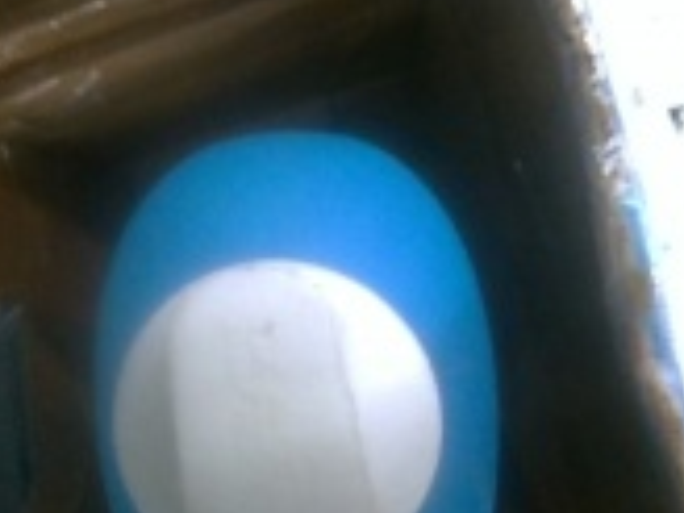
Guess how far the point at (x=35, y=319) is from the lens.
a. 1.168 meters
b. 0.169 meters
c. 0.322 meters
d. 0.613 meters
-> b. 0.169 meters
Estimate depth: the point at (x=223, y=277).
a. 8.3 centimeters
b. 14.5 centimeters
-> a. 8.3 centimeters
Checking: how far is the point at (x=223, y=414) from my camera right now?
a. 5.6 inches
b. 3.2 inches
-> b. 3.2 inches
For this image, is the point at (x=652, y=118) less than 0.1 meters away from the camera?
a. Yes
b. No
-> b. No
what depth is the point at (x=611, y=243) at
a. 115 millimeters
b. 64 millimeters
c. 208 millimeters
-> a. 115 millimeters
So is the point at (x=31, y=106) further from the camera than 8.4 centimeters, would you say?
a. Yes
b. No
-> a. Yes
